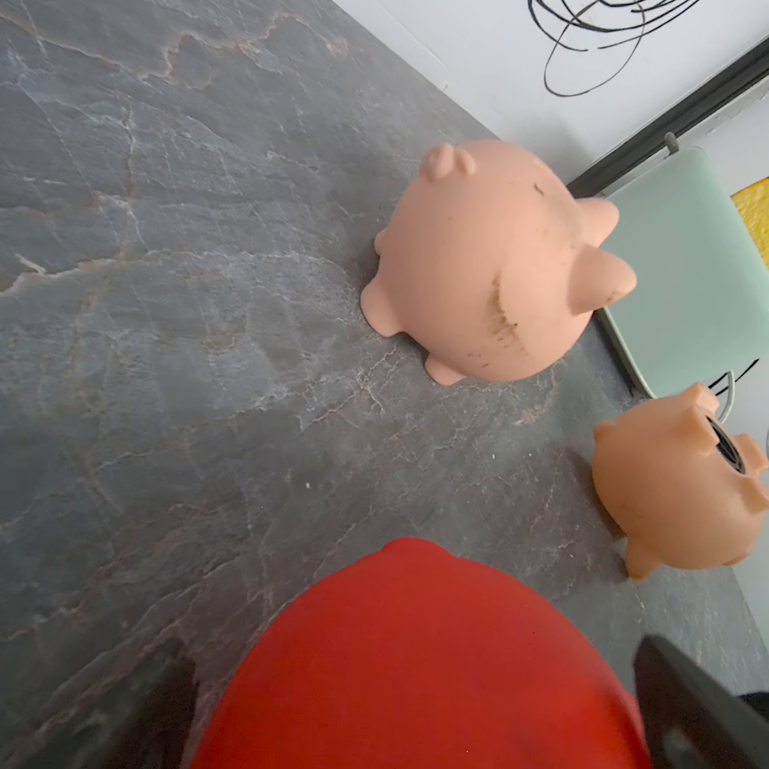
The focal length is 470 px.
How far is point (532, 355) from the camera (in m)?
0.229
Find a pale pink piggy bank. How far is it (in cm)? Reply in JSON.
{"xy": [496, 277], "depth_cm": 20.2}
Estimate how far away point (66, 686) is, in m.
0.108
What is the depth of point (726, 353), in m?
0.495
